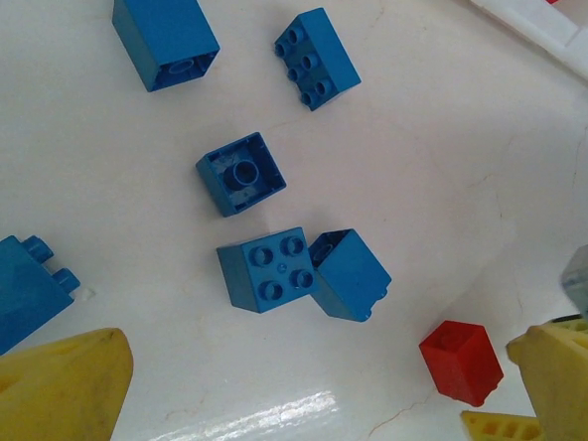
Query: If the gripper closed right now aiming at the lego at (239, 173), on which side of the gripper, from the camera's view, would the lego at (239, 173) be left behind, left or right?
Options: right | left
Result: left
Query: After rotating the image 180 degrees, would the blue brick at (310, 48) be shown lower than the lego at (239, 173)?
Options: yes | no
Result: yes
